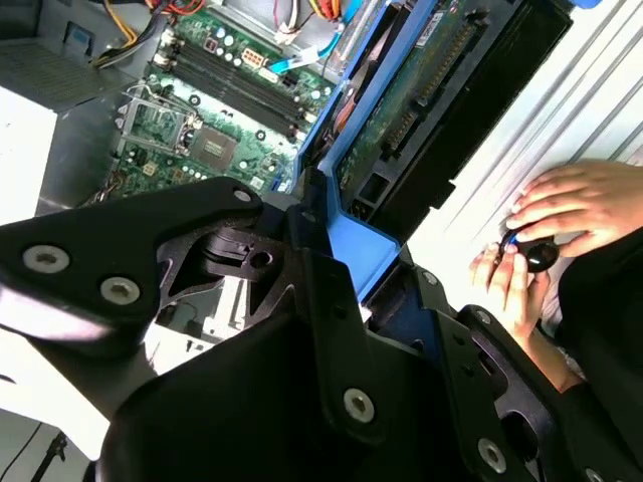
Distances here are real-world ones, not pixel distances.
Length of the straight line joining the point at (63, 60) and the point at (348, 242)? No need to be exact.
Approx. 36cm.
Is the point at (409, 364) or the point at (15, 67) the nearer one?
The point at (409, 364).
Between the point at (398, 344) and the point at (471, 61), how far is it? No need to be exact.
Approx. 8cm.
